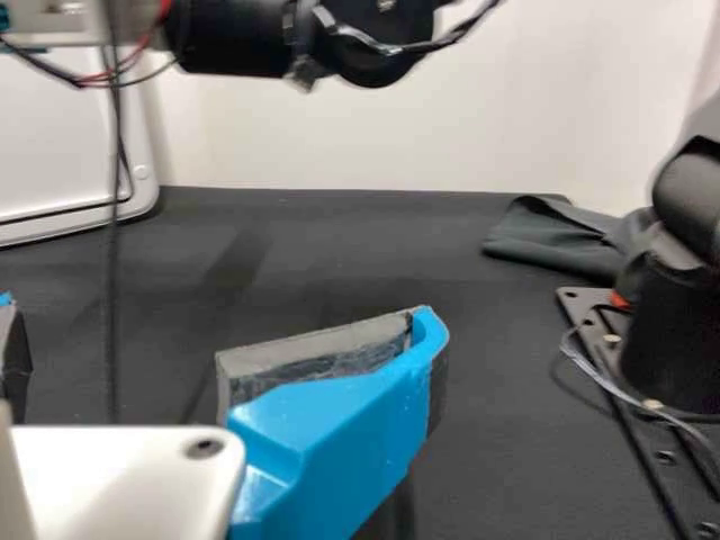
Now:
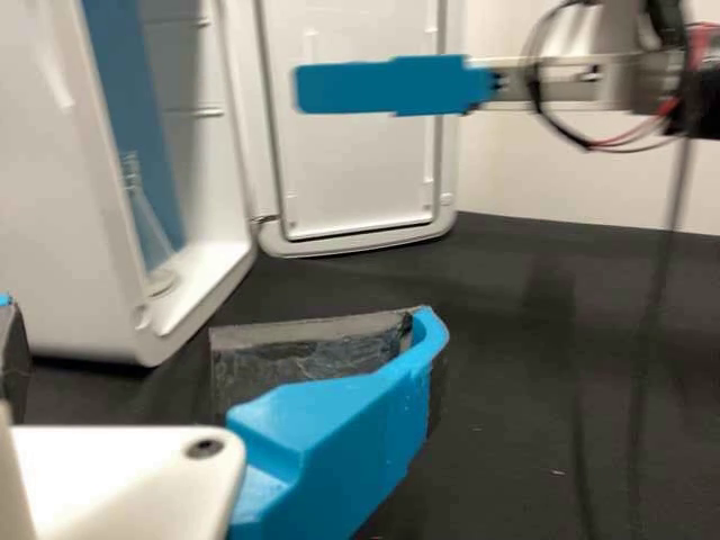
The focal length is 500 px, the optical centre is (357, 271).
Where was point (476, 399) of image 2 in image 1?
[100, 388]
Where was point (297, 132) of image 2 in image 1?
out of view
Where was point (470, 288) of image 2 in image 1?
[156, 266]
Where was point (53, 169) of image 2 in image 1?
out of view
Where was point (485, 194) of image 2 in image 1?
[204, 166]
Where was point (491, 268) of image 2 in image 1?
[189, 242]
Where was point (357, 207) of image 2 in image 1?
[24, 188]
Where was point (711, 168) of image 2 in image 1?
[398, 130]
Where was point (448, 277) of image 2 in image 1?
[136, 257]
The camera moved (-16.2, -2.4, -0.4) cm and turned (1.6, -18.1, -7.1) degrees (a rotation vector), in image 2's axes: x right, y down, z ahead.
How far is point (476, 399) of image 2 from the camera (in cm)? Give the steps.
Same point in image 1: (100, 388)
Lens distortion: small
Corrected for the turn = (100, 388) rotated by (-1.6, 18.1, 7.1) degrees = (264, 370)
Shift in x = 264 - 476 = -212 px
Pixels from centre = 264 - 357 = -93 px
Depth = (focal length · move right - pixels from centre · move ahead) / shift = (500 · (-16.2) - (-93) · (-0.4)) / (-212) = (-8100 - 37.2) / (-212) = -8137.2 / (-212) = 38.4 cm
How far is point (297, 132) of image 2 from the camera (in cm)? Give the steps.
Same point in image 1: out of view, so can't triangulate
Depth by eye ≈ 60.4 cm
